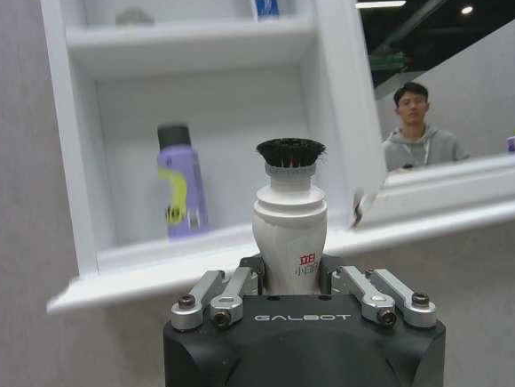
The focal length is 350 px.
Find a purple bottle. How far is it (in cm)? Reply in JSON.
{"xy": [178, 161], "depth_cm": 35.9}
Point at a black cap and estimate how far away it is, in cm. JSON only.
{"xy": [174, 134], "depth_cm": 36.8}
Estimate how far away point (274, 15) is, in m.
0.431
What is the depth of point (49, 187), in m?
0.413
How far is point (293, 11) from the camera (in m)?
0.434
